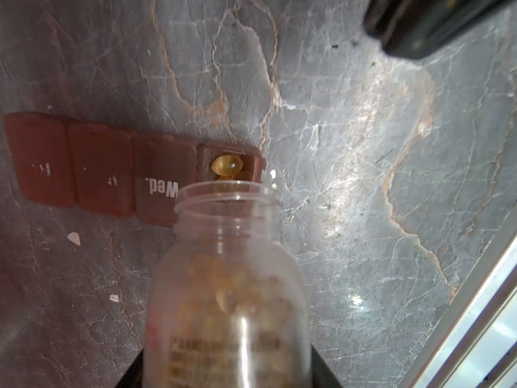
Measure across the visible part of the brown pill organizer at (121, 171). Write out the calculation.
Actual size ≈ 3.9 cm
Edge pixels: (122, 218), (135, 131)
Size in the image = √((135 - 122)² + (218 - 131)²) = 88 px
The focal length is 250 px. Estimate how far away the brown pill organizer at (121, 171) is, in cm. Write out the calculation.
Distance = focal length × actual size / size in the image = 250 × 3.9 / 88 = 11.1 cm
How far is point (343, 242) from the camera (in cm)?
14.0
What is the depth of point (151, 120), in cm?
12.3
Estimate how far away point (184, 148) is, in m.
0.10
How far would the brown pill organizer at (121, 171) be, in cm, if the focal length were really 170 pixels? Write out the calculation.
Distance = focal length × actual size / size in the image = 170 × 3.9 / 88 = 7.5 cm
